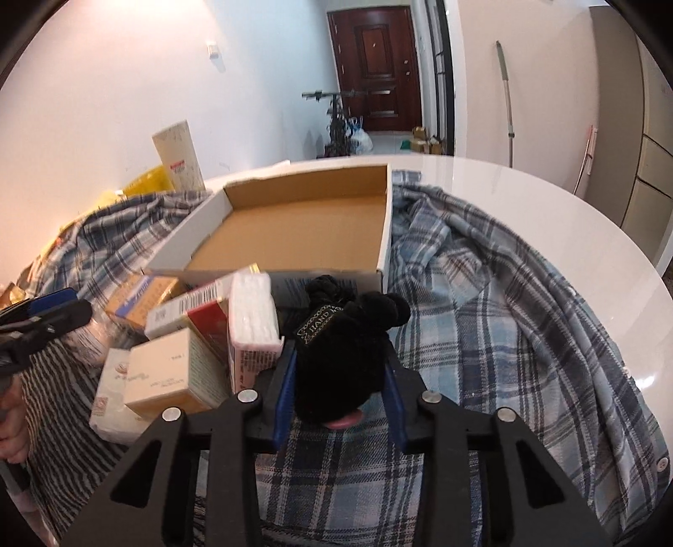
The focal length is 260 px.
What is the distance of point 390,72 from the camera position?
2797 millimetres

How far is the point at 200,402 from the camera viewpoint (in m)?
0.112

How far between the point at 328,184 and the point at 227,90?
131.2cm

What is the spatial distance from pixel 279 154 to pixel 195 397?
6.336 ft

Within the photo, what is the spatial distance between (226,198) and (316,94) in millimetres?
1771

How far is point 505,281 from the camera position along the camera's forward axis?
0.175m

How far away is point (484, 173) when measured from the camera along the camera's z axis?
1.212ft

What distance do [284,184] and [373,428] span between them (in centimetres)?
29.5

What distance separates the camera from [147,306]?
0.539ft

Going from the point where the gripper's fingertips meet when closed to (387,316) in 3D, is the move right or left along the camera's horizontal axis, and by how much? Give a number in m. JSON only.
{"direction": "right", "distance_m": 0.020}

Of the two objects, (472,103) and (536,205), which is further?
(472,103)

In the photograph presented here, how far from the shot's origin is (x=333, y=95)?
161.2cm

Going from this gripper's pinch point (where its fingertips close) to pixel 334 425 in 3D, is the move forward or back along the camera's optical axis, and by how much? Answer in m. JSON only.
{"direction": "back", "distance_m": 0.021}

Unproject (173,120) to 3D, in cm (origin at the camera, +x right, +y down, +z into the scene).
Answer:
(-68.0, -67.1, 76.8)

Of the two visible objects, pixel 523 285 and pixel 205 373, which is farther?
pixel 523 285

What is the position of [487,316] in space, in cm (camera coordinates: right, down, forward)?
(10.9, 2.5, 16.1)

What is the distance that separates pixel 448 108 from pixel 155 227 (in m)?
2.473

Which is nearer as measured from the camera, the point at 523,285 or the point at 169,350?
the point at 169,350

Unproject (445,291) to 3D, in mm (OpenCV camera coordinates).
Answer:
(80, 7, 176)

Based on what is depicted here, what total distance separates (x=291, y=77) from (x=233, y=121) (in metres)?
1.048

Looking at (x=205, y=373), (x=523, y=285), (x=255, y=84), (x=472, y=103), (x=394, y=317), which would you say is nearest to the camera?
(x=394, y=317)

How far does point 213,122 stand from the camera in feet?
3.316

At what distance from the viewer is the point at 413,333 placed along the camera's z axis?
0.161 m

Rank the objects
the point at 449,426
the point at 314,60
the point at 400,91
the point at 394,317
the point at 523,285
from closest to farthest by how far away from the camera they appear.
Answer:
the point at 449,426 < the point at 394,317 < the point at 523,285 < the point at 314,60 < the point at 400,91

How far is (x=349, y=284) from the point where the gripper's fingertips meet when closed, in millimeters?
46

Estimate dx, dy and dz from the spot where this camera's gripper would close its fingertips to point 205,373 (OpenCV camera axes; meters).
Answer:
(-0.076, 0.017, 0.001)

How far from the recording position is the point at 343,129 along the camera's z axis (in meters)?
2.145
